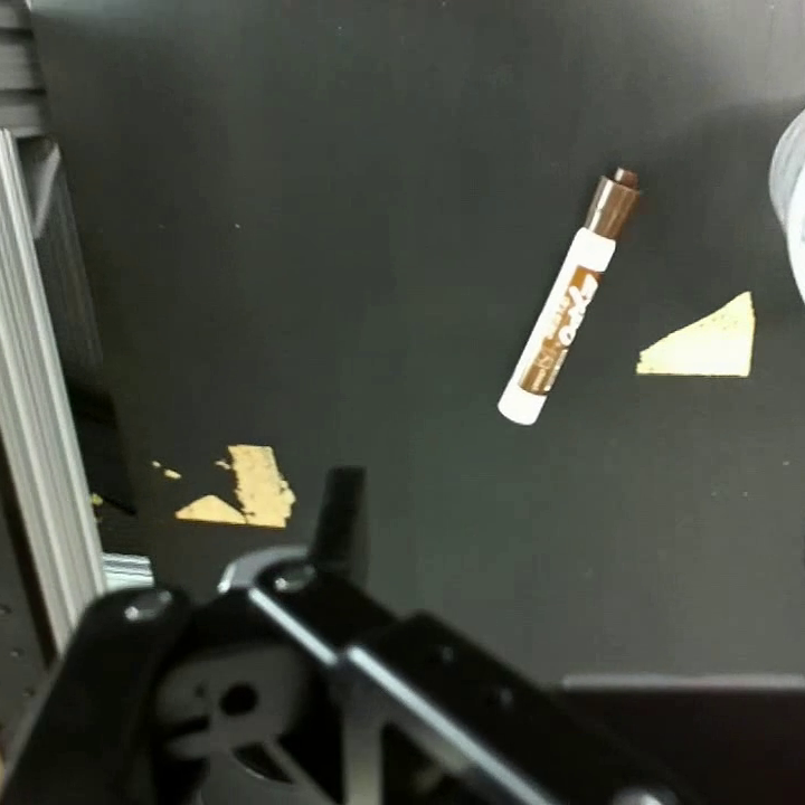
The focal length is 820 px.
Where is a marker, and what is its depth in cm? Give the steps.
Pixel: (616, 193)
Opposite edges: (513, 420), (627, 170)
Apparent span = sqrt((627 - 513)**2 + (420 - 170)**2) = 275 px
Actual span ~ 12.2 cm
Distance from the camera = focal length * actual span / apparent span = 820 * 12.2 / 275 = 36.4 cm
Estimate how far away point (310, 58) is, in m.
0.352
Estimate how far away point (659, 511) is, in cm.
40.9
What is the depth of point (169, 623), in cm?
10.4
